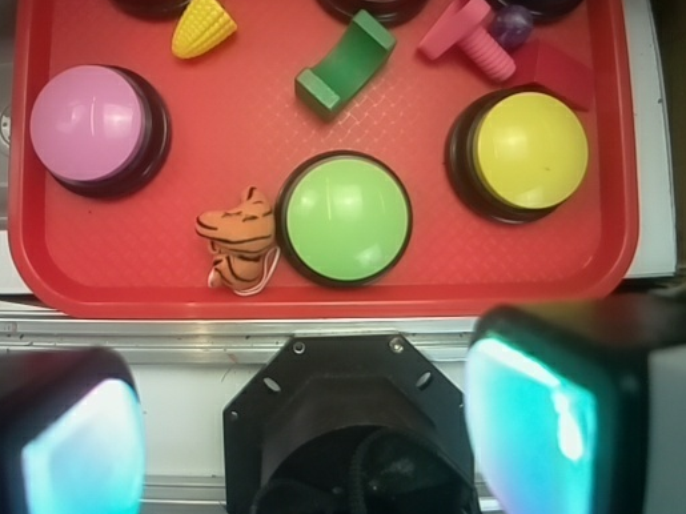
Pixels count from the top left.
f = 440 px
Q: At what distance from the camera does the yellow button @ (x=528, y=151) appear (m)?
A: Approximately 0.256 meters.
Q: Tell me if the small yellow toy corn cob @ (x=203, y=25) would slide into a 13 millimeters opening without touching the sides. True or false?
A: false
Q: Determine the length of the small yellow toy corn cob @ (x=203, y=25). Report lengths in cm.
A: around 4.2 centimeters
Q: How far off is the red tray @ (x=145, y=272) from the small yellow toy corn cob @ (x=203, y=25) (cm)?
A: roughly 15.7 centimeters
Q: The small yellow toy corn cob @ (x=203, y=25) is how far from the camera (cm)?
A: Somewhere near 26.3 centimeters.
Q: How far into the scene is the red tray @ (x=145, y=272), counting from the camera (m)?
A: It's roughly 0.278 meters from the lens.
